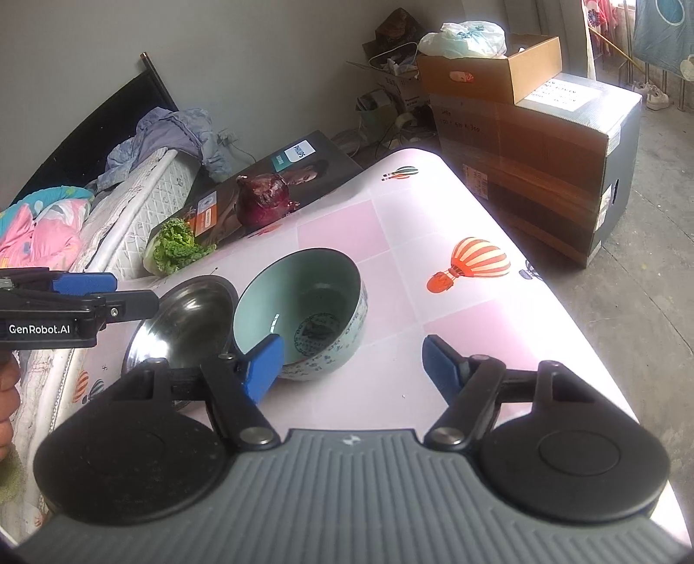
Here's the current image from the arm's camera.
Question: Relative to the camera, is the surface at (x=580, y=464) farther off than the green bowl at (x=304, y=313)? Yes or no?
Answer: no

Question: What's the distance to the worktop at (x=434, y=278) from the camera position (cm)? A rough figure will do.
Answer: I'd say 28 centimeters.

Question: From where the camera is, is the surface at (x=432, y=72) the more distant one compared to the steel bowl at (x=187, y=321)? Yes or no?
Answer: yes

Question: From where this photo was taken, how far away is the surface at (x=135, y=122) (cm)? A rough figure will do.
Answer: The camera is 134 centimeters from the surface at (x=135, y=122).

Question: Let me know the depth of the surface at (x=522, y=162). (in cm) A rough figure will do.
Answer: The depth is 71 centimeters.

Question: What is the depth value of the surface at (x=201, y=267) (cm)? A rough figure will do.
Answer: It's about 43 centimeters away.

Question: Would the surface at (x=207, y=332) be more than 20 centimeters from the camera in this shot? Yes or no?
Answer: yes

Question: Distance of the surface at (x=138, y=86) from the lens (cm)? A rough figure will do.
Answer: About 125 centimeters from the camera.

